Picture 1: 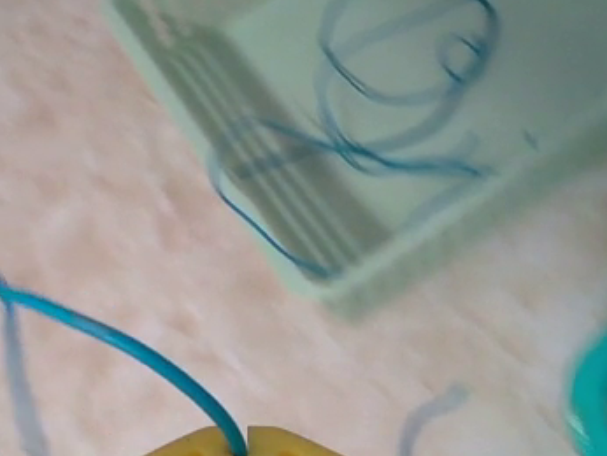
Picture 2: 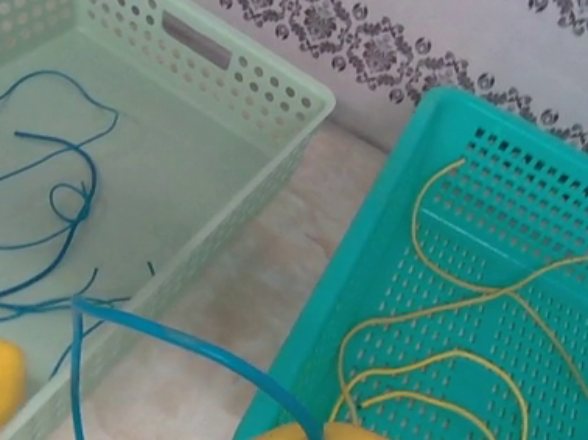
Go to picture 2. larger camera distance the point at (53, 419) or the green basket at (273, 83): green basket at (273, 83)
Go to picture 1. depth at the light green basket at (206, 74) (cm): 47.6
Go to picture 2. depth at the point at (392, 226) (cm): 45.0
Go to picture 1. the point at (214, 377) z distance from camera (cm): 38.9
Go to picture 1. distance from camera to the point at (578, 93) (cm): 42.2
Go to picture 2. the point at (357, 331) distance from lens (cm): 42.9
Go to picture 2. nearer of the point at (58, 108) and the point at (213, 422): point at (213, 422)
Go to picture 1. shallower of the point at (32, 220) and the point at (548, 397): point at (548, 397)
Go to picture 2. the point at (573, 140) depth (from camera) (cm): 49.9
